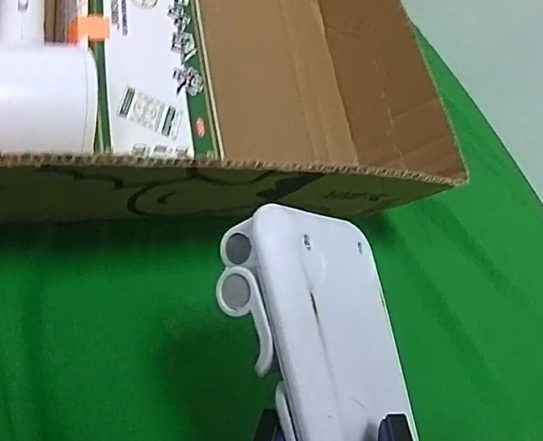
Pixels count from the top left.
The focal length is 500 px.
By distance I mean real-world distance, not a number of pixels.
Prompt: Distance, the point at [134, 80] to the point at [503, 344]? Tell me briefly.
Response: Approximately 31.4 cm.

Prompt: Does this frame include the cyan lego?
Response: No.

